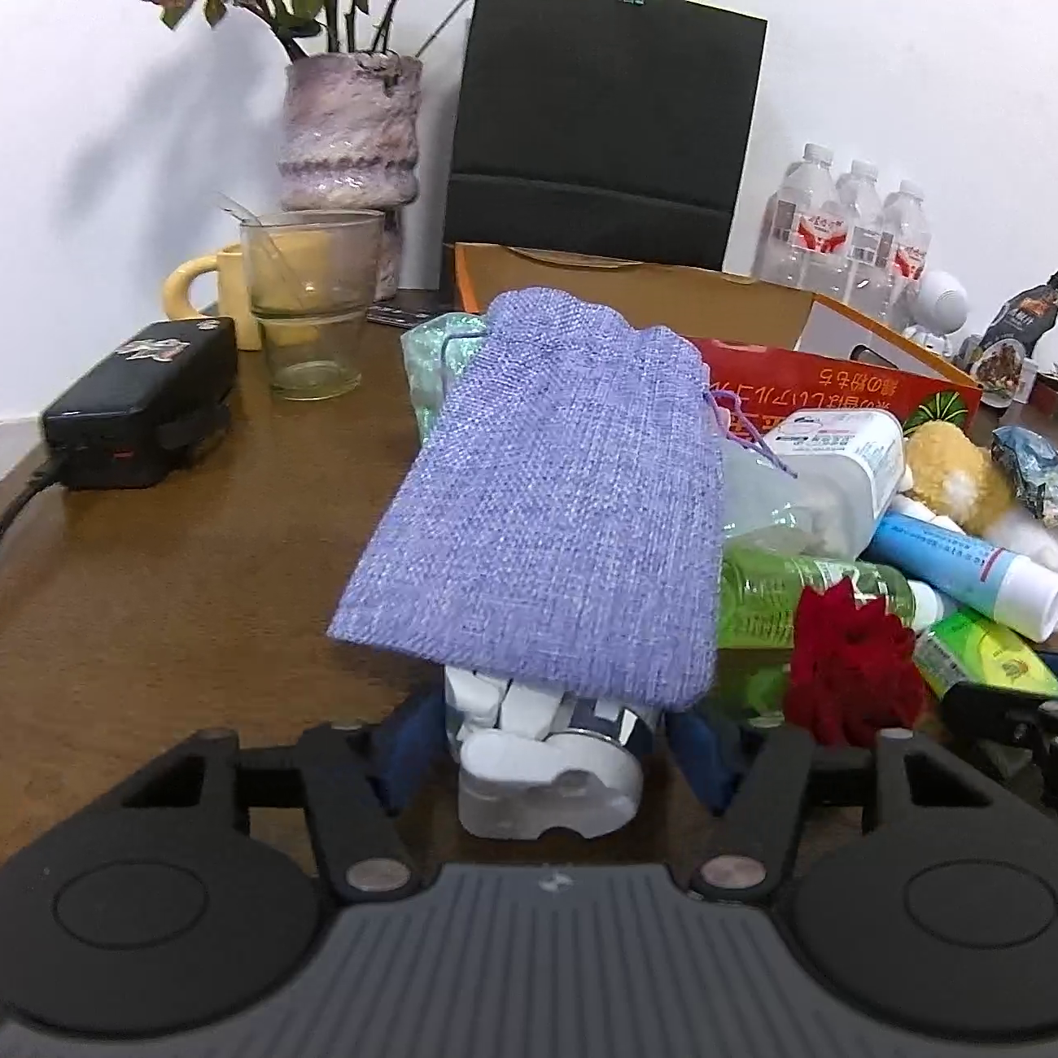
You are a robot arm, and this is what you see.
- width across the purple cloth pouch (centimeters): 9
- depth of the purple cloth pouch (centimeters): 16
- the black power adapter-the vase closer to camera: black power adapter
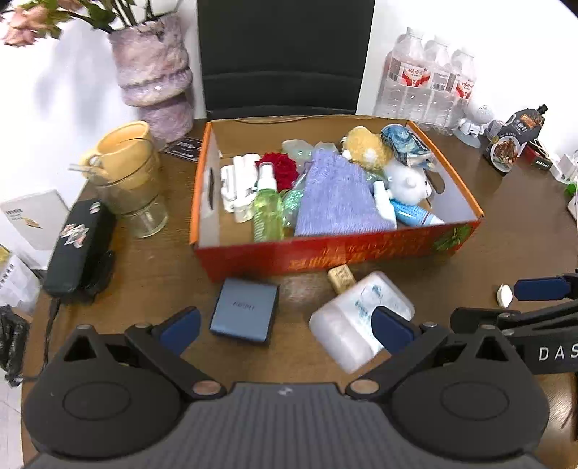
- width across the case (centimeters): 5
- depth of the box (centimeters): 26
